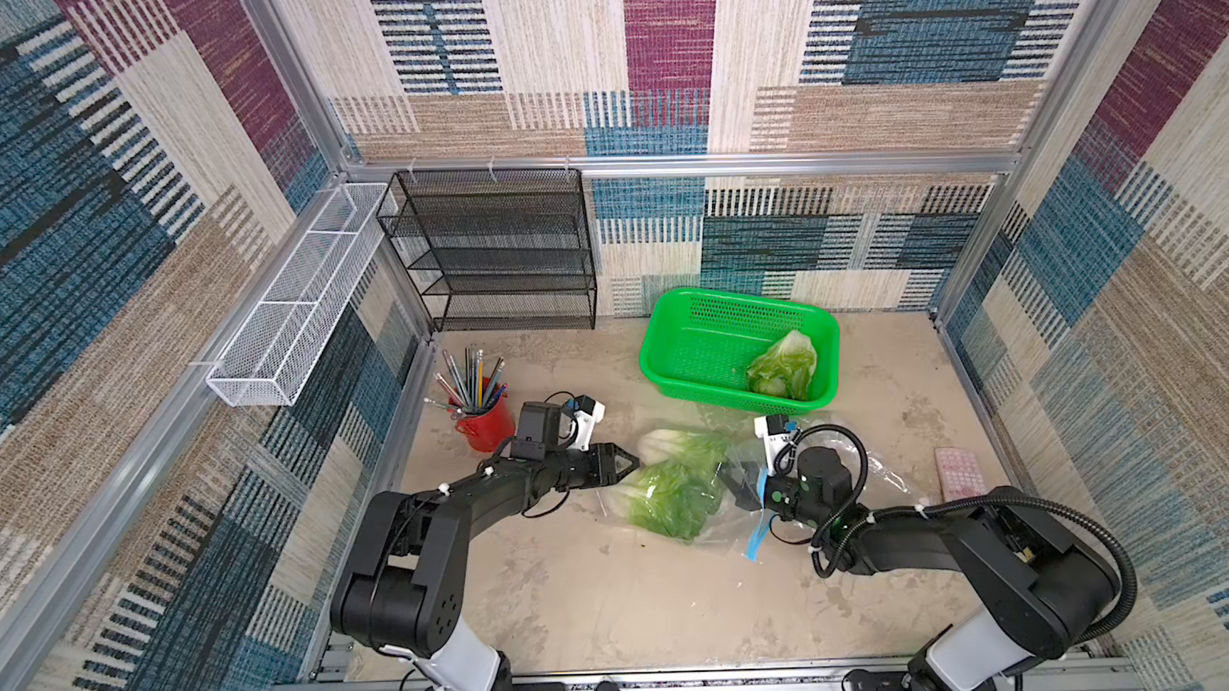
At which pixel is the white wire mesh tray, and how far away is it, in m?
(274, 353), 0.721 m
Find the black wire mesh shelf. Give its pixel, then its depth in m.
(485, 248), 1.108 m
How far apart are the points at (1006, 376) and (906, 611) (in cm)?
51.0
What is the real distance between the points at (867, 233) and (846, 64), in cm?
35.5
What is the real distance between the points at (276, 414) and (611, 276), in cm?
65.4
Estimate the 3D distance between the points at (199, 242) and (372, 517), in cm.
45.7
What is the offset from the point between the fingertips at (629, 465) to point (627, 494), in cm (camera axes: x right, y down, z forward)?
0.0, 3.8, -5.4
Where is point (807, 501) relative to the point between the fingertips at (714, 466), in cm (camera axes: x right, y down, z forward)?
11.3, 2.2, -14.5
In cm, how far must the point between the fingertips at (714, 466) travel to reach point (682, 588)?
19.6
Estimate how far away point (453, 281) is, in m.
1.16
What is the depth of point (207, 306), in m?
0.67
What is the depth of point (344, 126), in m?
0.90
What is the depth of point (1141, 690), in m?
0.77
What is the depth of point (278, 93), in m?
0.81
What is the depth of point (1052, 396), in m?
0.92
